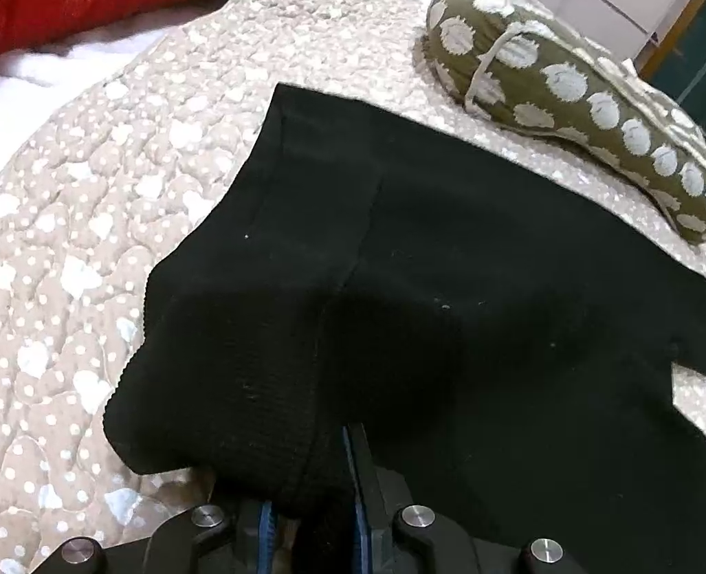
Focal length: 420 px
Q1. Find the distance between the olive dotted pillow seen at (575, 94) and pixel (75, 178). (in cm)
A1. 36.2 centimetres

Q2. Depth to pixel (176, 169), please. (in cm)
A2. 18.8 centimetres

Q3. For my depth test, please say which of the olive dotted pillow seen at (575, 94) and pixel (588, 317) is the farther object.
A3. The olive dotted pillow seen at (575, 94)

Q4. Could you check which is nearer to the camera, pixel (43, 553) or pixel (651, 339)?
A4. Pixel (43, 553)

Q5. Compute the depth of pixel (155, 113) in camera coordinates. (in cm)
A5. 20.1 centimetres

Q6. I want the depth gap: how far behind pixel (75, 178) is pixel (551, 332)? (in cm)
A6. 3.1 centimetres

